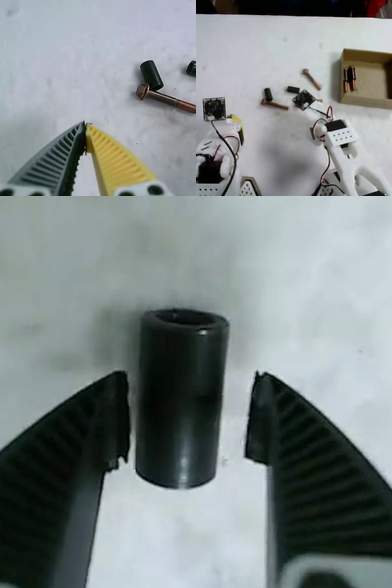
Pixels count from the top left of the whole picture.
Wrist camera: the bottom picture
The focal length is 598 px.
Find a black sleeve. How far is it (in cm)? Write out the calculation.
Pixel: (184, 399)
Endpoints: (172, 489), (185, 310)
Size in pixels = sqrt((185 - 172)^2 + (489 - 310)^2) = 179 px
Physical size ≈ 3.6 cm
Depth = focal length * physical size / size in pixels = 598 * 3.6 / 179 = 12.0 cm
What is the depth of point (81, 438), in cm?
10.7
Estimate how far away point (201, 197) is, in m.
0.117
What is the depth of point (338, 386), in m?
0.127
